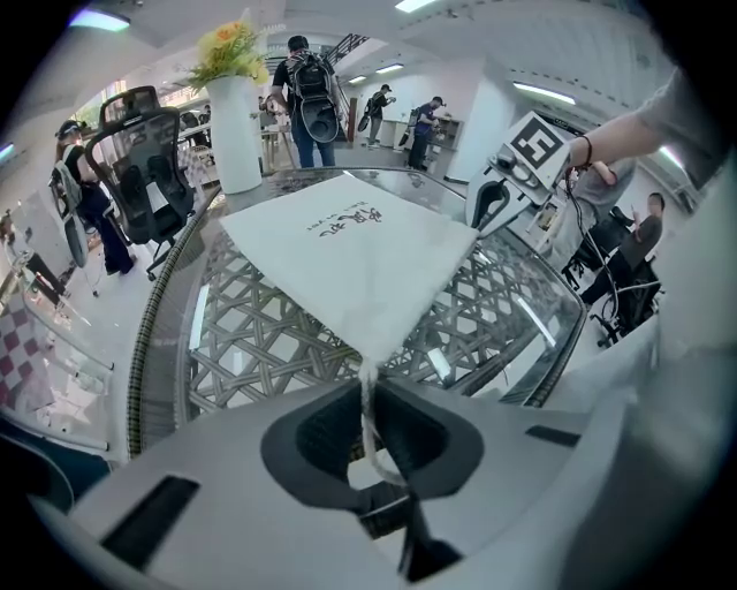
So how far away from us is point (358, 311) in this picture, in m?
0.141 m.

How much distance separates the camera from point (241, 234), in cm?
18.8 cm.

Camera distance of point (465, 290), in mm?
189 mm.

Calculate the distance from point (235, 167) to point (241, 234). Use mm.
215 mm.

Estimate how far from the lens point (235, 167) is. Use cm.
25.3 cm.

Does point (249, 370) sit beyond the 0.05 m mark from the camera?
Yes.

